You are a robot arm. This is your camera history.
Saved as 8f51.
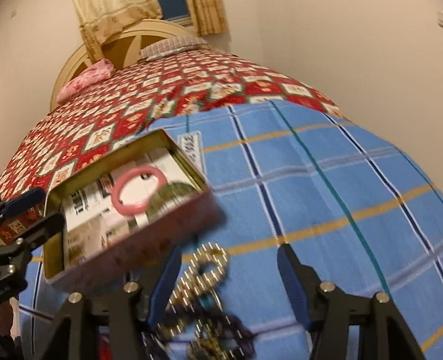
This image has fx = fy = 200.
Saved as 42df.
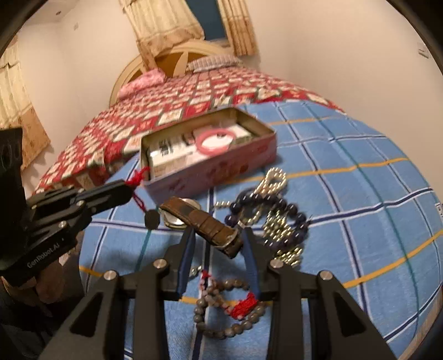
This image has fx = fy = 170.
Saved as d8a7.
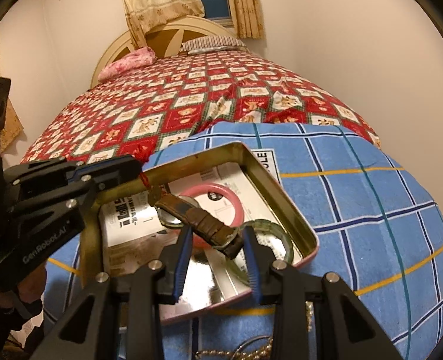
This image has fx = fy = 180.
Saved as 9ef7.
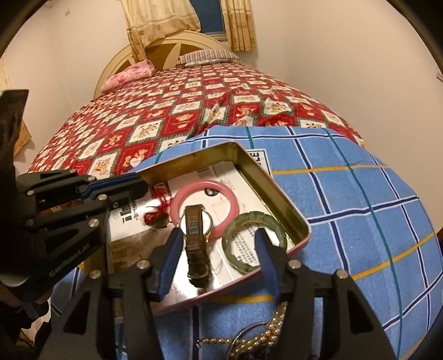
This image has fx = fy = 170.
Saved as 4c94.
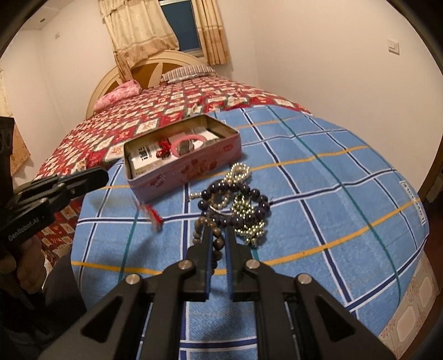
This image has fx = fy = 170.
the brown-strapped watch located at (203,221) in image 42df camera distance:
11.1 centimeters.
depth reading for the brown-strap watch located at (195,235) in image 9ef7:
15.0 centimeters.
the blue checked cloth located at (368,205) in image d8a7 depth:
17.0 centimeters.
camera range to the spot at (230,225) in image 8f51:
19.4 centimeters.
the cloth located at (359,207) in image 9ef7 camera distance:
16.1 centimeters.
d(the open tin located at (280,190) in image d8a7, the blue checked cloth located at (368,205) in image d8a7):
13.5 centimeters.
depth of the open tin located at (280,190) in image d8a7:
15.8 centimeters.
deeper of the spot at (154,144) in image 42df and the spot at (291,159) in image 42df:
The spot at (154,144) in image 42df.
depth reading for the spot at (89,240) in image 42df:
19.3 centimeters.
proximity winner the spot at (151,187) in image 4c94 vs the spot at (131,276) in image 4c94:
The spot at (131,276) in image 4c94.
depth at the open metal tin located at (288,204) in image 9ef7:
14.2 centimeters.
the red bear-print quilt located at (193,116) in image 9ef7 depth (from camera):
37.9 centimeters.
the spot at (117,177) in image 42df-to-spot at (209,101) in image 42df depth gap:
21.7 centimeters.
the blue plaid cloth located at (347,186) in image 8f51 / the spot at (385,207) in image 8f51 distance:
5.2 centimeters.
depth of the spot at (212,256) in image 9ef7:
15.8 centimeters.
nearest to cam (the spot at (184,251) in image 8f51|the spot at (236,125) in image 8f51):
The spot at (184,251) in image 8f51.
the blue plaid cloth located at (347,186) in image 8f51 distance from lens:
19.4 centimeters.
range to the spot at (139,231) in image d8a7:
18.2 centimeters.
